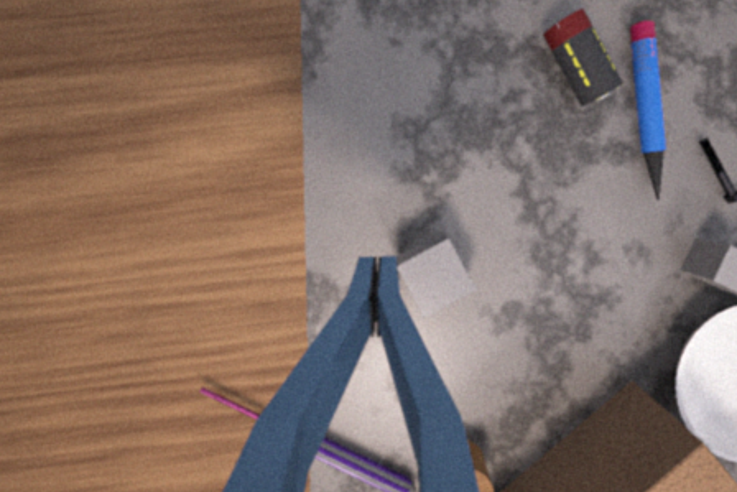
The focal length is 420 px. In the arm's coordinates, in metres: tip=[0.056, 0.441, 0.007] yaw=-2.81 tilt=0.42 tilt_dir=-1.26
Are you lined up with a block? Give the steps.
Block: at (435, 273)
Where the gripper would land: (386, 245)
Gap right in the image ≈ 0.028 m
Gap up in the image ≈ -0.012 m
Image right, in the arm's axes = (cos(yaw), sin(yaw)) = (cos(-2.81), sin(-2.81)) = (-0.946, -0.326)
Image up, in the arm's axes = (-sin(yaw), cos(yaw)) = (0.326, -0.946)
Move = gap right · image right + gap up · image up = 0.028 · (-0.946, -0.326) + (-0.012) · (0.326, -0.946) = (-0.030, 0.002) m
New position = tip + move = (0.056, 0.441) + (-0.030, 0.002) = (0.026, 0.443) m
Distance to move = √((-0.030)² + 0.002²) = 0.030 m
Lined up (within 0.02 m)? 0.030 ≥ 0.02, so no
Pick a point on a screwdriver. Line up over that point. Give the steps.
Screwdriver: at (346, 459)
Where the gripper would land: (386, 245)
Gap right in the image ≈ -0.026 m
Gap up in the image ≈ -0.131 m
Image right, in the arm's axes = (cos(yaw), sin(yaw)) = (cos(-2.81), sin(-2.81)) = (-0.946, -0.326)
Image up, in the arm's axes = (-sin(yaw), cos(yaw)) = (0.326, -0.946)
Move = gap right · image right + gap up · image up = -0.026 · (-0.946, -0.326) + (-0.131) · (0.326, -0.946) = (-0.018, 0.132) m
New position = tip + move = (0.056, 0.441) + (-0.018, 0.132) = (0.038, 0.573) m
Distance to move = √((-0.018)² + 0.132²) = 0.133 m
Lined up before moving (within 0.02 m)? 0.133 ≥ 0.02, so no
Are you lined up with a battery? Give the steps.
Battery: at (583, 58)
Where the gripper would land: (386, 245)
Gap right in the image ≈ 0.114 m
Gap up in the image ≈ 0.110 m
Image right, in the arm's axes = (cos(yaw), sin(yaw)) = (cos(-2.81), sin(-2.81)) = (-0.946, -0.326)
Image up, in the arm's axes = (-sin(yaw), cos(yaw)) = (0.326, -0.946)
Move = gap right · image right + gap up · image up = 0.114 · (-0.946, -0.326) + 0.110 · (0.326, -0.946) = (-0.072, -0.141) m
New position = tip + move = (0.056, 0.441) + (-0.072, -0.141) = (-0.016, 0.300) m
Distance to move = √((-0.072)² + (-0.141)²) = 0.158 m
Lined up (within 0.02 m)? 0.158 ≥ 0.02, so no
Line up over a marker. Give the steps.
Marker: at (648, 99)
Where the gripper would land: (386, 245)
Gap right in the image ≈ 0.160 m
Gap up in the image ≈ 0.089 m
Image right, in the arm's axes = (cos(yaw), sin(yaw)) = (cos(-2.81), sin(-2.81)) = (-0.946, -0.326)
Image up, in the arm's axes = (-sin(yaw), cos(yaw)) = (0.326, -0.946)
Move = gap right · image right + gap up · image up = 0.160 · (-0.946, -0.326) + 0.089 · (0.326, -0.946) = (-0.122, -0.136) m
New position = tip + move = (0.056, 0.441) + (-0.122, -0.136) = (-0.066, 0.305) m
Distance to move = √((-0.122)² + (-0.136)²) = 0.183 m
Lined up before moving (within 0.02 m)? 0.183 ≥ 0.02, so no
